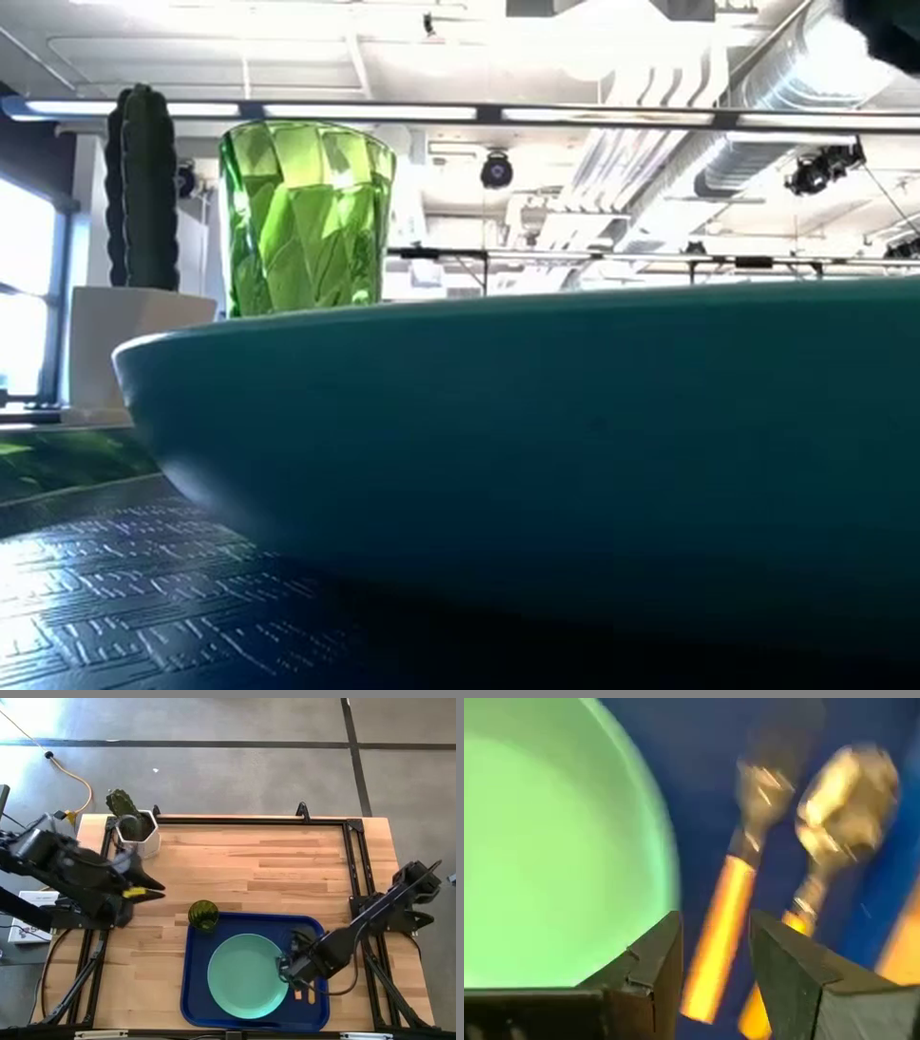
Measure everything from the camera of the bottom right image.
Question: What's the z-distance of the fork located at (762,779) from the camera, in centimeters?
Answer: 17 centimeters

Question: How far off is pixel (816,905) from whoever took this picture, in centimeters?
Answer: 19 centimeters

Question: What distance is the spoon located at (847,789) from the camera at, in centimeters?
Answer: 17 centimeters

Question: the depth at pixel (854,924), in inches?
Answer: 7 inches

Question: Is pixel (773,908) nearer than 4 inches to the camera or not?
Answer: nope

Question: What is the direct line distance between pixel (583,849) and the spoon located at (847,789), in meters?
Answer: 0.16 meters

